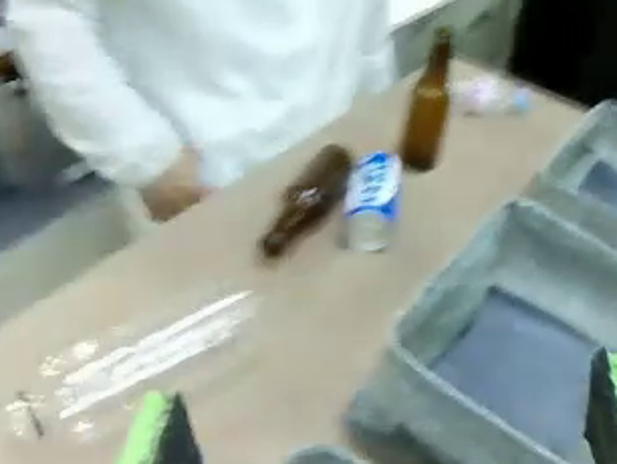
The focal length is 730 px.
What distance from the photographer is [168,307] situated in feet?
2.330

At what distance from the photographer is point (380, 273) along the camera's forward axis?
78.0 centimetres

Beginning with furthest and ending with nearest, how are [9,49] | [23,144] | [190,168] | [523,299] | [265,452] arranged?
[23,144] → [9,49] → [190,168] → [523,299] → [265,452]

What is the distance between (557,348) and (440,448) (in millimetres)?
227

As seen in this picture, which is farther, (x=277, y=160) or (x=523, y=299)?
(x=277, y=160)

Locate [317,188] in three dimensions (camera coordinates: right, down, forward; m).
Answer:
(0.010, -0.047, 0.800)

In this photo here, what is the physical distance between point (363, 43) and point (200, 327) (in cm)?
56.3

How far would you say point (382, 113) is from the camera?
103.9 cm

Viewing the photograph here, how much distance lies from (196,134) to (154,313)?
12.17 inches

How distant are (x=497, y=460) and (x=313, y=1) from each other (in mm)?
639

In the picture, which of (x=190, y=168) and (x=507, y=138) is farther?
(x=507, y=138)

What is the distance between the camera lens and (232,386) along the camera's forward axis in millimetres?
643

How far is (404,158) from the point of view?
918mm

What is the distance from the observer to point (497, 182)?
3.063 feet

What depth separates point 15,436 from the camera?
22.41 inches

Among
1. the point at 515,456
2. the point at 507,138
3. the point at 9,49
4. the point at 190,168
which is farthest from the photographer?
the point at 9,49

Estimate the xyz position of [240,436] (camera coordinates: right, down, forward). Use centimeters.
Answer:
(-5.8, 17.3, 60.0)

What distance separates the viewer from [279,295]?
73.7cm

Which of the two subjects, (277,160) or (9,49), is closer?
(277,160)

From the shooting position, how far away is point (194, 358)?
66.4 centimetres

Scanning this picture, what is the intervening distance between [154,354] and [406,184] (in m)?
0.403

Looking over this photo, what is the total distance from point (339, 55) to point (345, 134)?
115 mm

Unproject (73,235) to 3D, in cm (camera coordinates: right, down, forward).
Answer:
(-70.2, 1.3, 211.3)
